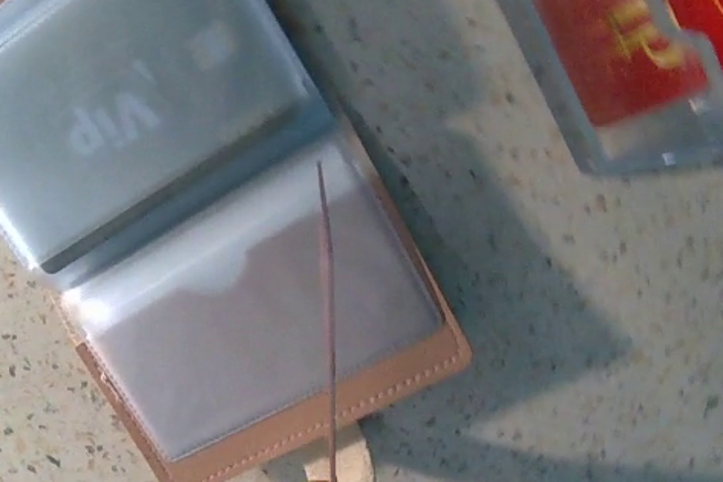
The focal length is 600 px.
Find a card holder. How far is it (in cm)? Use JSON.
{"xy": [184, 285], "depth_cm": 16.9}
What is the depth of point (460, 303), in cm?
17.6
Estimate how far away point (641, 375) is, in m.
0.177
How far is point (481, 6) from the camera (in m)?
0.154
